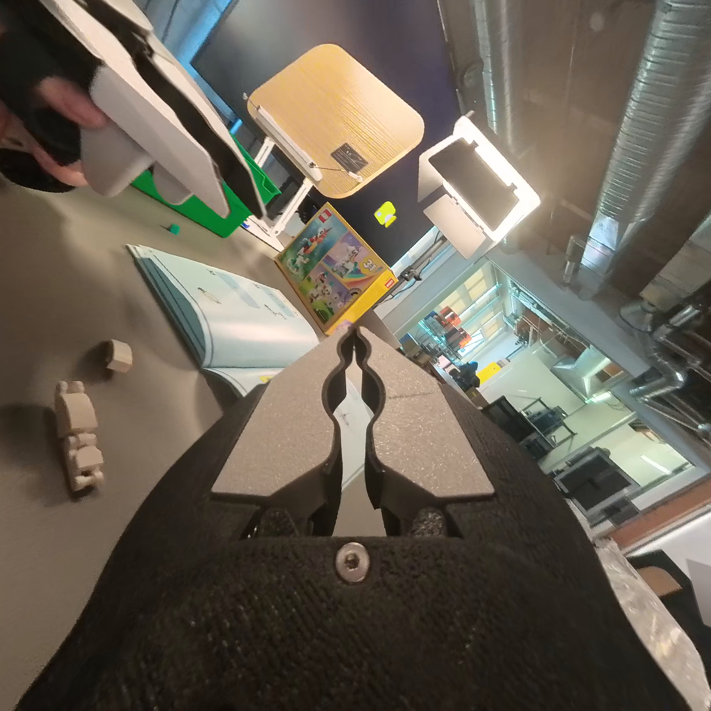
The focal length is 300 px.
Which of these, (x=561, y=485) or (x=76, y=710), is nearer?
(x=76, y=710)

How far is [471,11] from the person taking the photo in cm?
131.0

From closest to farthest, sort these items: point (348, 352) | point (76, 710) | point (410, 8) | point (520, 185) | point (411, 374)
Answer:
point (76, 710)
point (411, 374)
point (348, 352)
point (520, 185)
point (410, 8)

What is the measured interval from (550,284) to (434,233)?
78.29 inches

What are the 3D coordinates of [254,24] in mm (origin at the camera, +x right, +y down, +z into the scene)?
(-372, -1224, 1104)

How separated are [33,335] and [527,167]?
4.481 meters

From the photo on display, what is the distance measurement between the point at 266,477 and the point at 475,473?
0.048m

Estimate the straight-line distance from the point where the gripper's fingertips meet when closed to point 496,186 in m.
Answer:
0.529

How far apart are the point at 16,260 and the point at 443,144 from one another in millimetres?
611

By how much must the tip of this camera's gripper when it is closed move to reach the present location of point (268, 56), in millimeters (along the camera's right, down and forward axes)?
(-344, -1171, 1029)

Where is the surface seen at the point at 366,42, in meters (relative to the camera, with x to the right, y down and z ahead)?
(0.046, -1.367, 1.301)

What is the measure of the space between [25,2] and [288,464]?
0.189m

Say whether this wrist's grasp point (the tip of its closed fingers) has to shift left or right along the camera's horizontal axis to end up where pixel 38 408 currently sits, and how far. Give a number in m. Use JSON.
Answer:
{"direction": "left", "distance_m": 0.124}

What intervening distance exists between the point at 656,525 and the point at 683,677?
4.996m

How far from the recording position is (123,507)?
0.116m

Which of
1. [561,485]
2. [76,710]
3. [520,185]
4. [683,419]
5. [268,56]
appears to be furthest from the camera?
[683,419]

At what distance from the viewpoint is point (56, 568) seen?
9.2 cm

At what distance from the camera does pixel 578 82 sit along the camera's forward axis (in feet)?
8.347

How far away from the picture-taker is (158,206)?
1.087 ft

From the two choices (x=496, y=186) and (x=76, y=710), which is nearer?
(x=76, y=710)

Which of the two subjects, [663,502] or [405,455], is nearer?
[405,455]

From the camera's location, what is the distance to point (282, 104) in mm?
611

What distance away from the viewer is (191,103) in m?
0.165

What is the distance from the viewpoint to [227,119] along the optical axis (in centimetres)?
244.8

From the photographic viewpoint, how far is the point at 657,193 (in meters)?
2.306

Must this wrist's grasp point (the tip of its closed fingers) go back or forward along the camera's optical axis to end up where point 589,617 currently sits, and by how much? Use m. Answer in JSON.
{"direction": "back", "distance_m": 0.107}

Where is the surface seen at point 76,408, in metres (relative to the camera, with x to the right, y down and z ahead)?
(-0.110, 0.021, 0.117)
